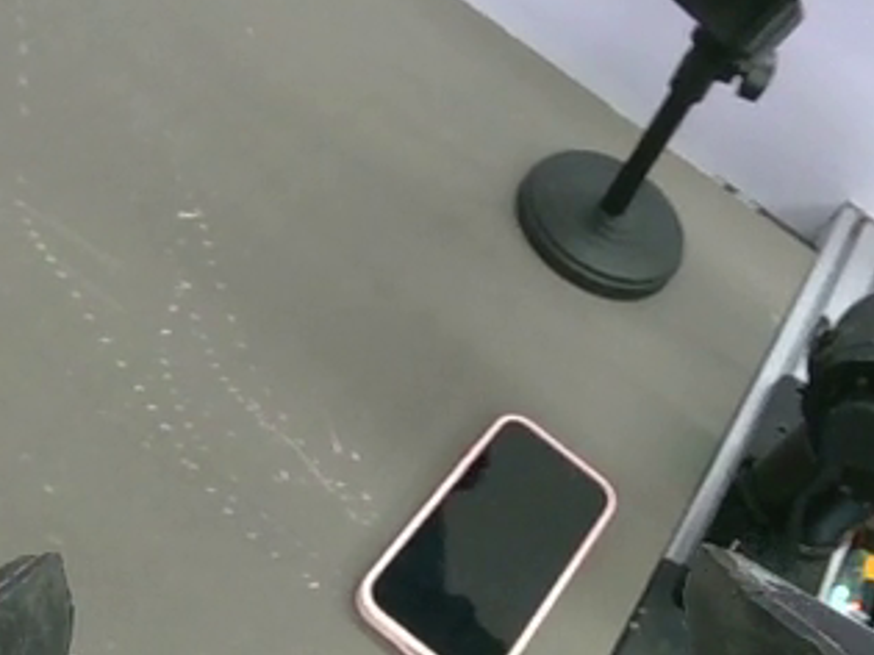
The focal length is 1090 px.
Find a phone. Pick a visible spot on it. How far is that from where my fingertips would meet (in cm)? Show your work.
Where the fingertips would meet: at (373, 580), depth: about 14.9 cm
Phone: at (473, 575), depth: about 51.2 cm
Ahead = object depth - fingertip depth = 51.2 - 14.9 = 36.3 cm
Right of the fingertips: about 4.9 cm
Down from the fingertips: about 4.5 cm
Straight-line distance = sqrt(ahead^2 + right^2 + down^2) = sqrt(36.3^2 + 4.9^2 + 4.5^2) = 36.9 cm
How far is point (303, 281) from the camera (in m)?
0.586
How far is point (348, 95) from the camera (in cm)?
68.1
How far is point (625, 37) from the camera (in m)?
0.799
